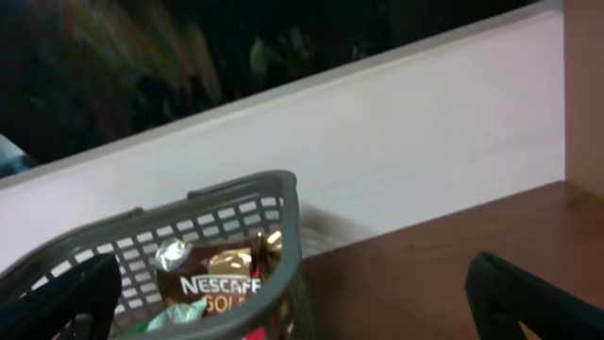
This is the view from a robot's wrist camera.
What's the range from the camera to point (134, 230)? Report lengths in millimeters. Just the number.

495

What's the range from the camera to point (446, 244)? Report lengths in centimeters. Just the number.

61.5

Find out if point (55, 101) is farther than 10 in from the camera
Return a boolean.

true

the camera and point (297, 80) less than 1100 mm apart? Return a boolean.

true

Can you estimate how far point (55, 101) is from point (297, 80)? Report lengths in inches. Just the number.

21.2

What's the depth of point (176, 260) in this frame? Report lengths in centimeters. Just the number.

45.1

